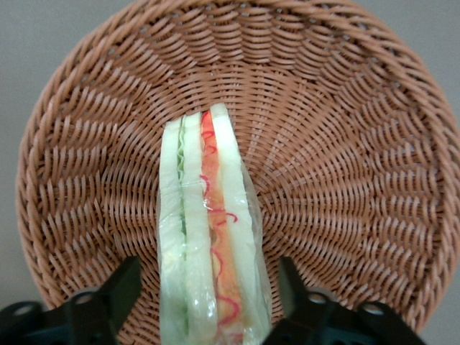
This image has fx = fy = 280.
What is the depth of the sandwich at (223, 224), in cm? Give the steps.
True size ≈ 5.5 cm
Endpoints: (157, 226), (261, 223)
Size in the image = √((261 - 157)² + (226 - 223)²) = 104 px
Distance from the camera = focal length · true size / size in the image = 280 · 5.5 / 104 = 14.8 cm
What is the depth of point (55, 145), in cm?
18.4
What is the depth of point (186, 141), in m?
0.17
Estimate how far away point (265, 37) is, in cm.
18.5
